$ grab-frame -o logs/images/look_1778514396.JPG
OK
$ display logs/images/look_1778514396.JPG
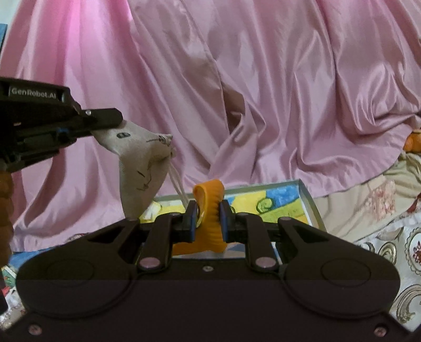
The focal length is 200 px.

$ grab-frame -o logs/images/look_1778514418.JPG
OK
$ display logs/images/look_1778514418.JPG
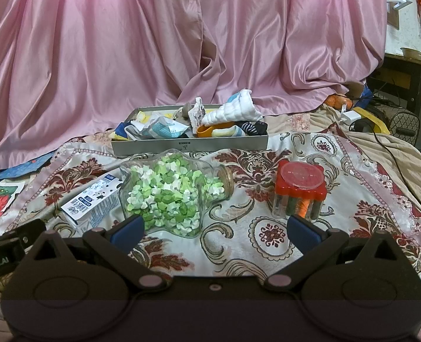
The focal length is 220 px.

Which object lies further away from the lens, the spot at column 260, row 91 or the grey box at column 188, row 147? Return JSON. {"estimate": "spot at column 260, row 91"}
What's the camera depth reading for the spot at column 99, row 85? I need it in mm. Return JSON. {"estimate_mm": 657}
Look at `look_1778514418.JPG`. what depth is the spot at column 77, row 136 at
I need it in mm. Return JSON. {"estimate_mm": 665}
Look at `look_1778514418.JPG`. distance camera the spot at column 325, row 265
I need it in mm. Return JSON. {"estimate_mm": 61}
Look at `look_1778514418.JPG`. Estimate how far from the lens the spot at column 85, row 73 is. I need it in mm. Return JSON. {"estimate_mm": 620}
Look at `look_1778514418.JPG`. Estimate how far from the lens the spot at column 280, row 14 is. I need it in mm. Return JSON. {"estimate_mm": 618}
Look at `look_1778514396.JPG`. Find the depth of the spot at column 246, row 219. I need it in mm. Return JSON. {"estimate_mm": 92}
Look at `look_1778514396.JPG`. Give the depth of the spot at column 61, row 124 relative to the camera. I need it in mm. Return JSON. {"estimate_mm": 119}
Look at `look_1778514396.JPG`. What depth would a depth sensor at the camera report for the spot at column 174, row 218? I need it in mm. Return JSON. {"estimate_mm": 94}
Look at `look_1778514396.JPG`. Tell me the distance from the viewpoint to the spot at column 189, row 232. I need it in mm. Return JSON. {"estimate_mm": 89}
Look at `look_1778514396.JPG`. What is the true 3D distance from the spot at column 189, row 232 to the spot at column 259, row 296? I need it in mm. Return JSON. {"estimate_mm": 53}
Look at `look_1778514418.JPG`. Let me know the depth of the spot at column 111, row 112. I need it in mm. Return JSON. {"estimate_mm": 713}
